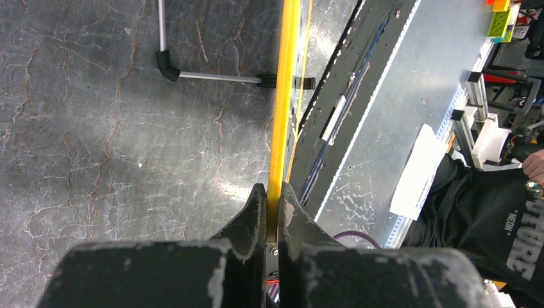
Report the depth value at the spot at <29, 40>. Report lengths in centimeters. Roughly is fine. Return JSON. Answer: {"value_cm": 17}
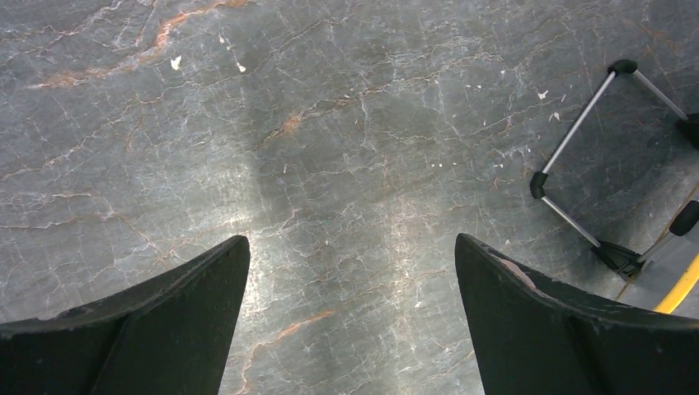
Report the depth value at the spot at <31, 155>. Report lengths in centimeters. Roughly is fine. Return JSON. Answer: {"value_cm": 26}
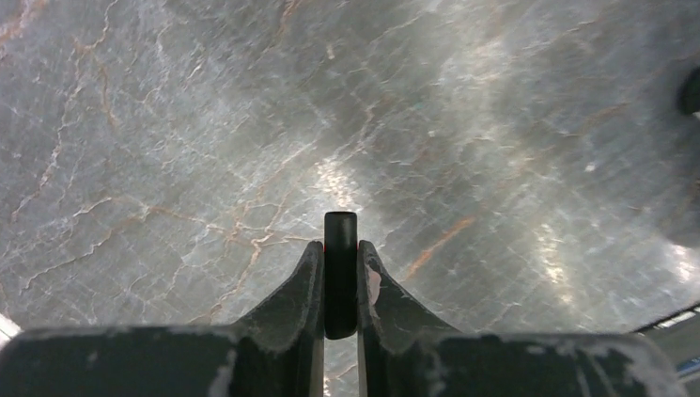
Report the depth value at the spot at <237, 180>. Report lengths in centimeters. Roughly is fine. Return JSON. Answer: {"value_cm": 23}
